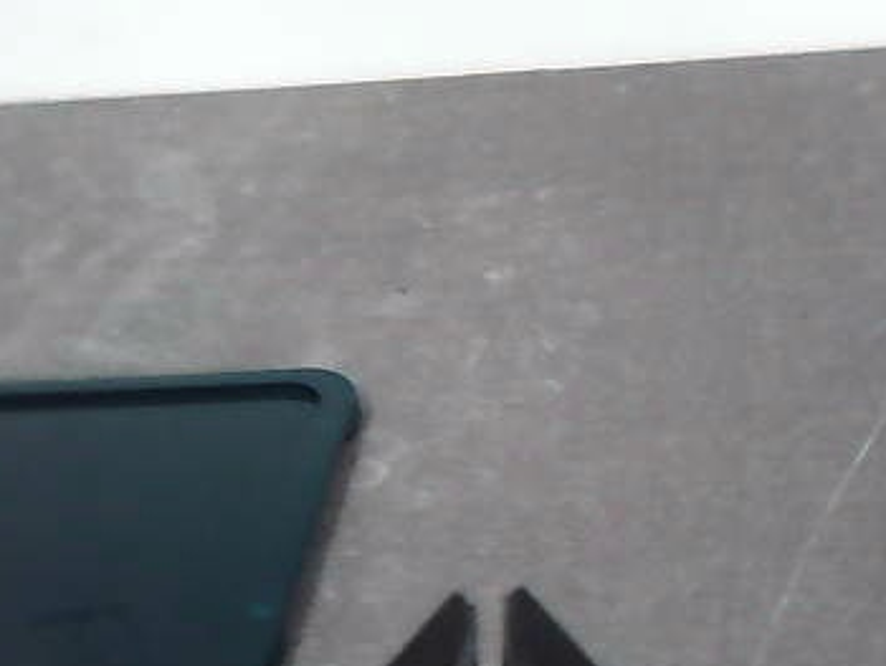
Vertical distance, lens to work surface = 8 inches.
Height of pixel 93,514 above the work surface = 0 inches.
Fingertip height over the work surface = 5 inches.
